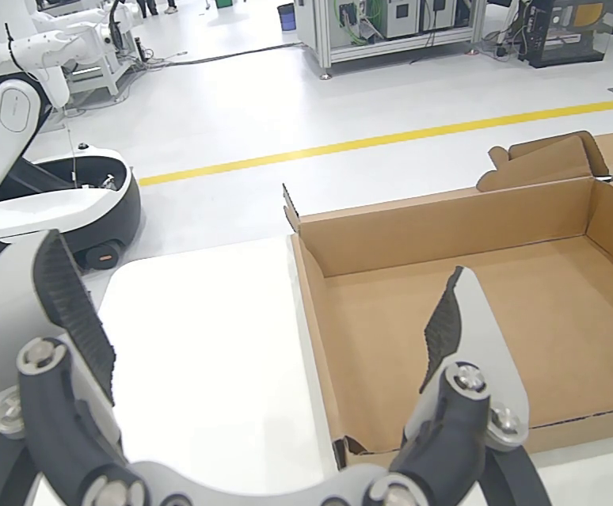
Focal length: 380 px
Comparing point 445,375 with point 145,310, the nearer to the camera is point 445,375.
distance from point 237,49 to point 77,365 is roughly 173 inches
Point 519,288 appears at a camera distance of 15 inches.
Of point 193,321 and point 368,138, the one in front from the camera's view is point 193,321.
